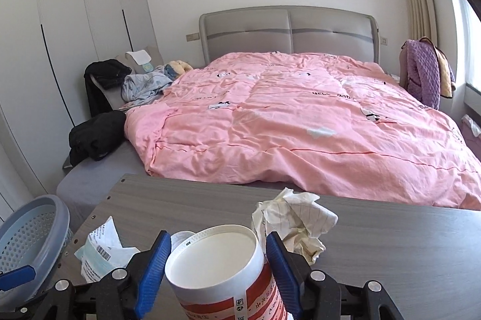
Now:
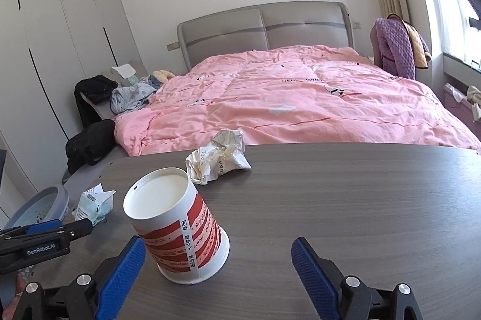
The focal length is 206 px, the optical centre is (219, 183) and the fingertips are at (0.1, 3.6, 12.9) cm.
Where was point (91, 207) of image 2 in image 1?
[104, 267]
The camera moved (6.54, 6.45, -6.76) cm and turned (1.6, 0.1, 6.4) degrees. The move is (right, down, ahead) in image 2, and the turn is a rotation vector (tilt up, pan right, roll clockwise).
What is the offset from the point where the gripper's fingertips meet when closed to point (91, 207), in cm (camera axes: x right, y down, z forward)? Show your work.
Match in image 1: (104, 267)
Lens distortion: too large to triangulate
Depth: about 22.6 cm
Right of the camera: about -16.4 cm
Down from the camera: about 3.0 cm
Offset = (right, down, depth) - fingertips = (-16.4, 3.0, 22.6) - (0.1, 3.6, 12.9) = (-16.5, -0.6, 9.7) cm
Is that point where the fingertips would close? no
